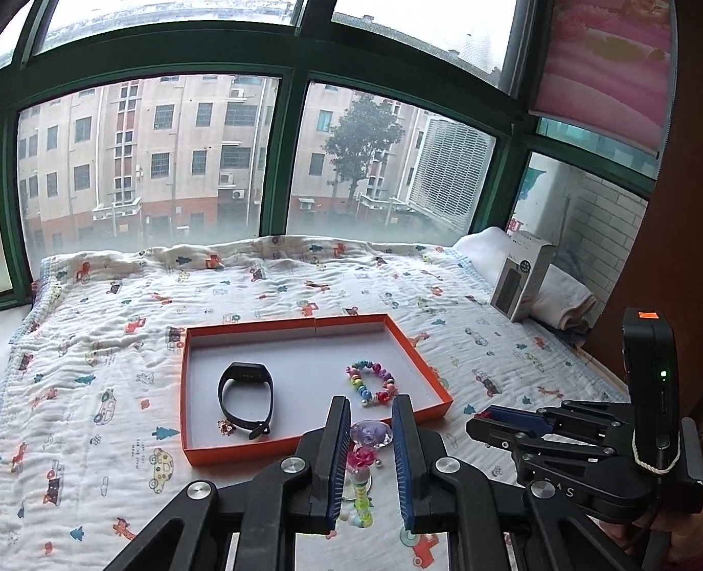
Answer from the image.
[INFO] depth at point 350,383: 15.1 in
[INFO] viewer distance to point 152,322: 15.9 in
[INFO] point 525,216 distance from lens: 40.2 in
[INFO] viewer distance to point 413,400: 14.6 in
[INFO] nearest to cam (point 461,101|point 471,211): point 461,101
[INFO] est. distance point 461,101 to point 525,216: 22.7 in
[INFO] point 168,332 depth (from camera): 15.7 in
